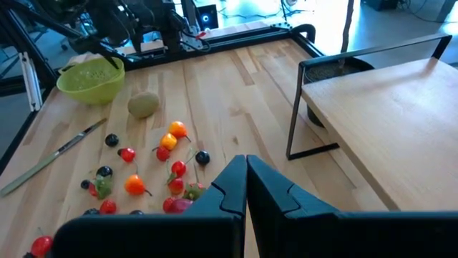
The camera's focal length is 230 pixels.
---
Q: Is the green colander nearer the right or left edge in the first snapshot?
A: Left.
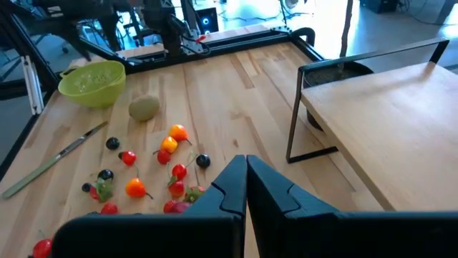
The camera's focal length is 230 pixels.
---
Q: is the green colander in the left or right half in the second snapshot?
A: Left.
